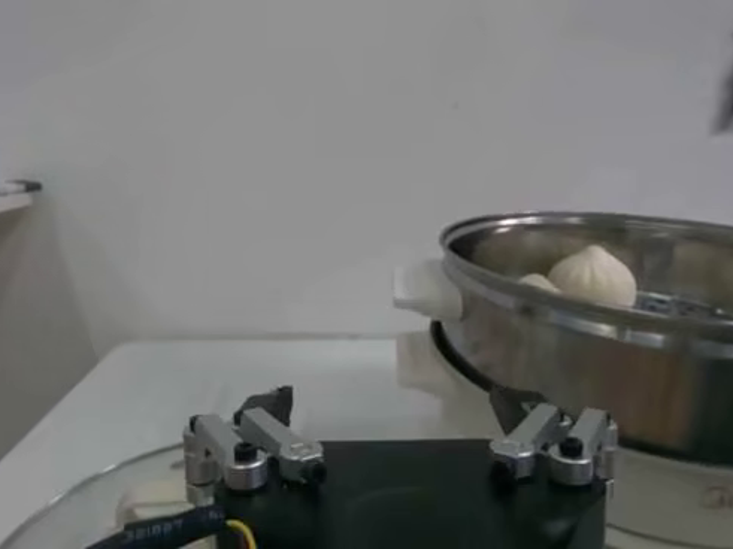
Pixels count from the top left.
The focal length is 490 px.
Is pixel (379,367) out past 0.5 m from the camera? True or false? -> true
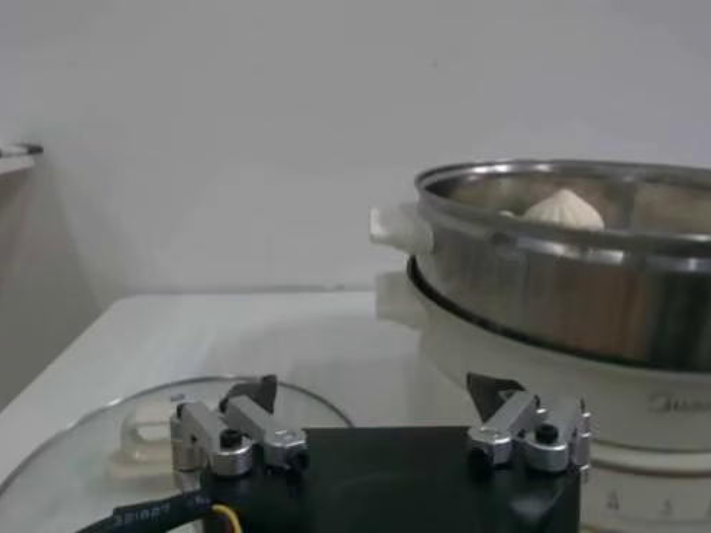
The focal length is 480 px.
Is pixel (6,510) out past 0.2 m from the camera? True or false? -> true
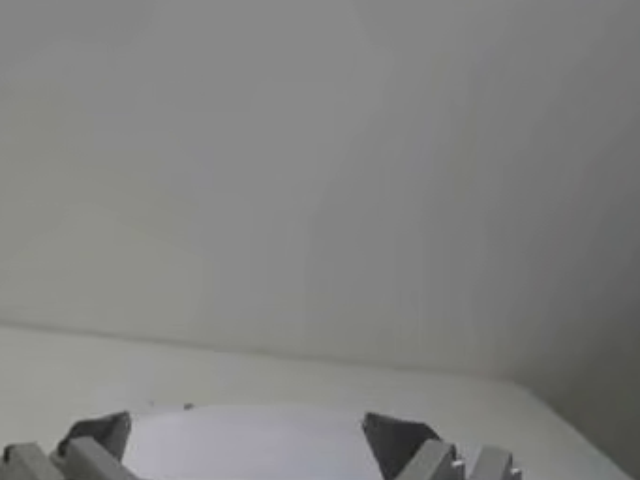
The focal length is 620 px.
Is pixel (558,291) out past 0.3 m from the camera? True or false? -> true
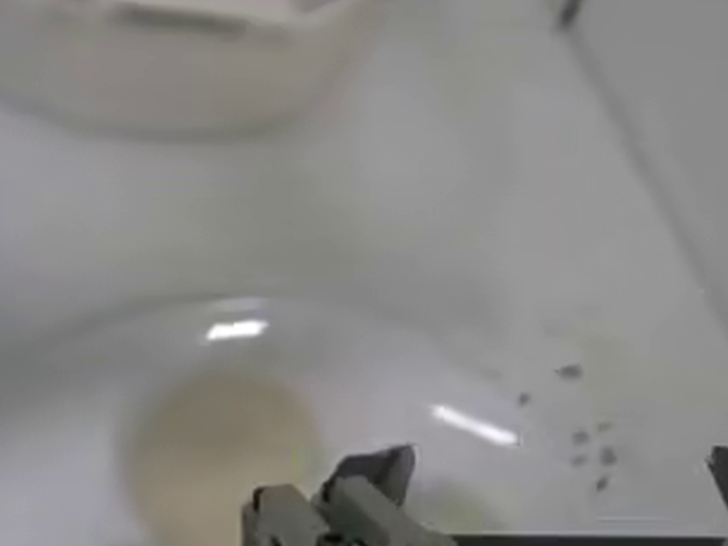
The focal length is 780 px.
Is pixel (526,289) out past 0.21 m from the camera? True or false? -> true
